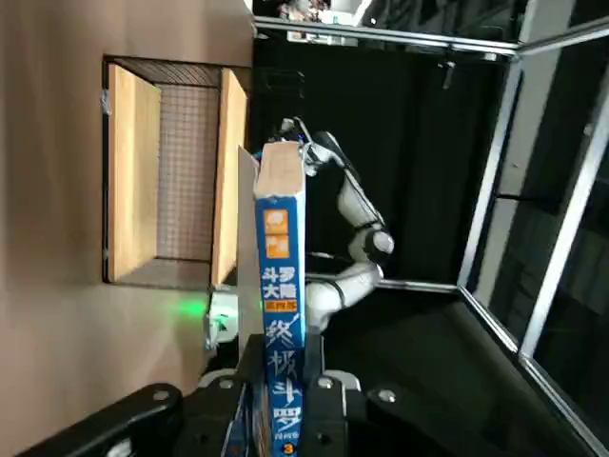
How much deeper does the spot at (199, 309) sit in the image than the shelf at (175, 181)? [metres] Roughly is fine. Return JSON.

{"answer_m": 0.40}

What's the distance to the spot at (352, 273) from the camera position? [metres] Roughly is fine. Return JSON.

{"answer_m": 1.30}

Is the spot at (105, 245) at a shallower depth than the spot at (176, 401)? Return JSON.

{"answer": false}

Depth to the spot at (433, 81), please. [metres] Roughly is fine. Return JSON.

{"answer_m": 1.64}

